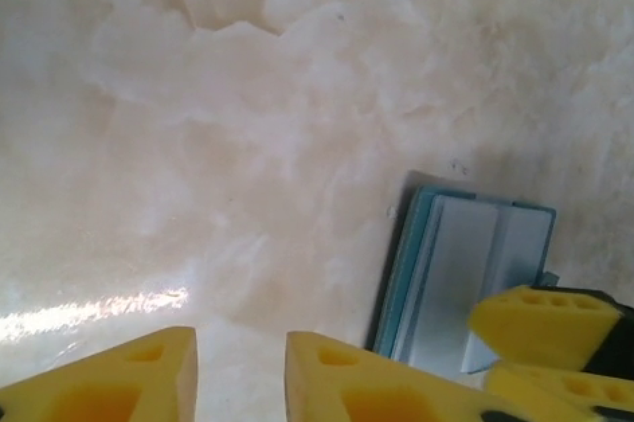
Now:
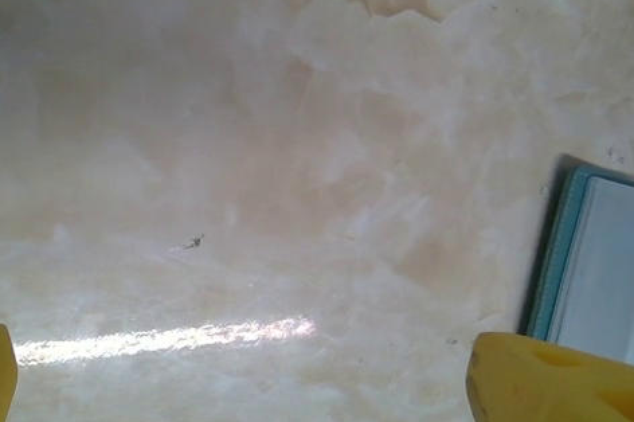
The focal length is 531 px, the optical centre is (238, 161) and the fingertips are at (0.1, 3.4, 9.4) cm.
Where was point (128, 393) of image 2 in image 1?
out of view
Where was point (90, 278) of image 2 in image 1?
out of view
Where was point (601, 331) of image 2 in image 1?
[439, 346]
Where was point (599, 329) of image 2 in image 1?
[438, 345]
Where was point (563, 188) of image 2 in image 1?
[409, 209]
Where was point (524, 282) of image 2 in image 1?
[370, 306]
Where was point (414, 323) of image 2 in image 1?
[253, 371]
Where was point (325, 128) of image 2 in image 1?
[137, 173]
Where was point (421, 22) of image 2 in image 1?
[256, 35]
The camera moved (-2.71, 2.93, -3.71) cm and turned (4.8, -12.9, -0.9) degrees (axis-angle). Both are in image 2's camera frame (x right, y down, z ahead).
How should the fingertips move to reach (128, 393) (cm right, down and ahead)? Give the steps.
Match in image 1: out of view, so can't triangulate
Depth ≈ 18.1 cm
Right of the camera = (x - centre x) * depth / focal length = (128 - 238) * 18.1 / 531 = -3.7 cm
Down from the camera = (y - centre y) * depth / focal length = (393 - 161) * 18.1 / 531 = 7.9 cm
From the fingertips = (right, down, depth) - fingertips = (-3.7, 7.9, 18.1) - (0.1, 3.4, 9.4) = (-3.8, 4.5, 8.7) cm
Would the fingertips close on that exact spot? no
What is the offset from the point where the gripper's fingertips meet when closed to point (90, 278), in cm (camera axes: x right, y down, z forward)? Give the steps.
Match in image 1: out of view, so can't triangulate
Depth ≈ 17.1 cm
Right of the camera = (x - centre x) * depth / focal length = (90 - 238) * 17.1 / 531 = -4.8 cm
Down from the camera = (y - centre y) * depth / focal length = (278 - 161) * 17.1 / 531 = 3.8 cm
From the fingertips = (right, down, depth) - fingertips = (-4.8, 3.8, 17.1) - (0.1, 3.4, 9.4) = (-4.9, 0.4, 7.7) cm
Would the fingertips close on that exact spot? no
